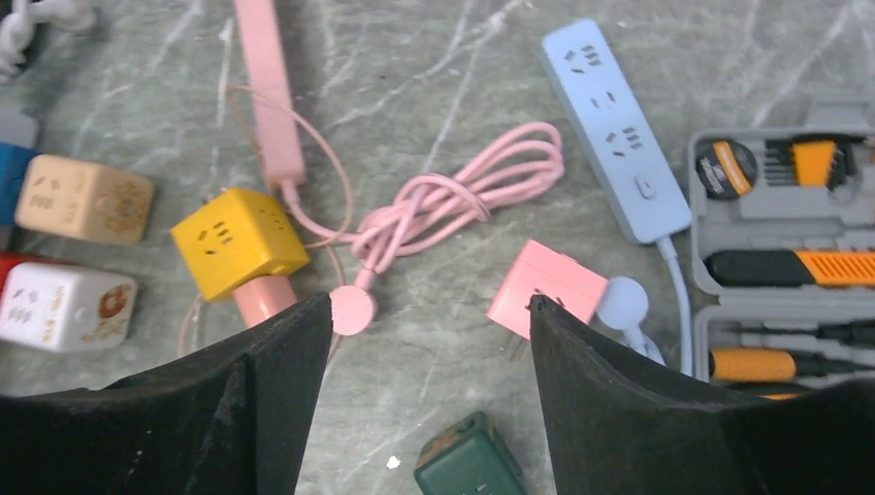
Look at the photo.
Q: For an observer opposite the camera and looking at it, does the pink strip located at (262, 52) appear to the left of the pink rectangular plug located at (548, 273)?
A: no
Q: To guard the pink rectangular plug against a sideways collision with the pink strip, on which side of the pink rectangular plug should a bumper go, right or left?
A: left
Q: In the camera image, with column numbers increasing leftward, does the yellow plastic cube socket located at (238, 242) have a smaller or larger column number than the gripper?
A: larger
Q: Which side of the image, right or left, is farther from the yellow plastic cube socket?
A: right
